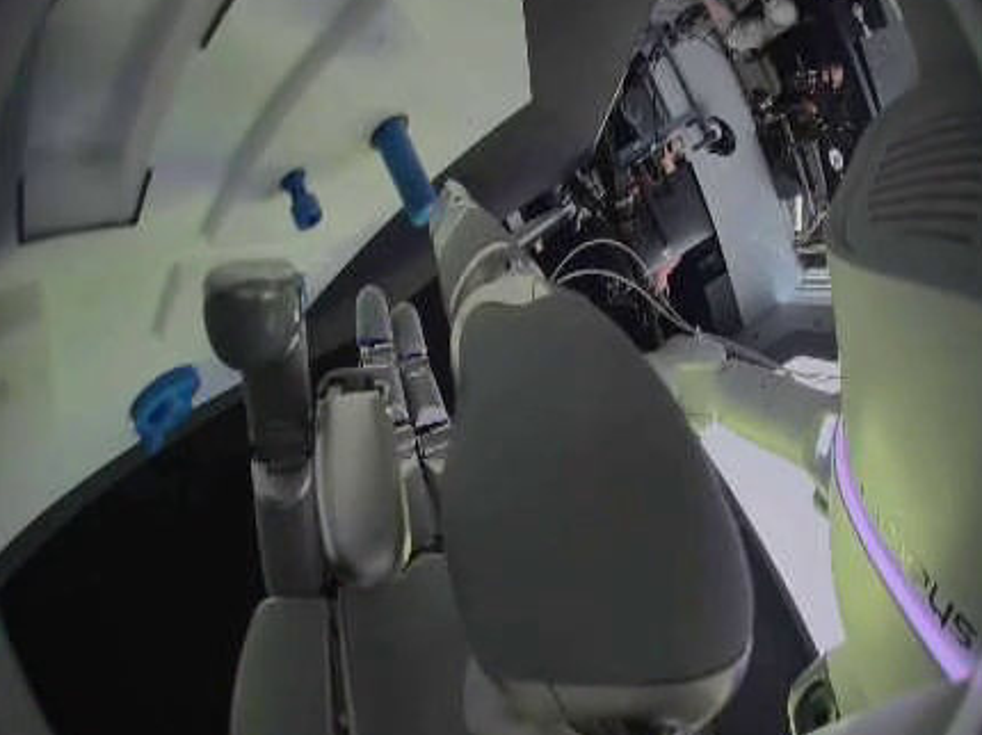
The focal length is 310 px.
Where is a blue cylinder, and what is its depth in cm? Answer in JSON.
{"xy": [389, 138], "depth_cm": 12.6}
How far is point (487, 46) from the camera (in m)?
0.13
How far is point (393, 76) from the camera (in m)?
0.11
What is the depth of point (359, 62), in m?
0.09
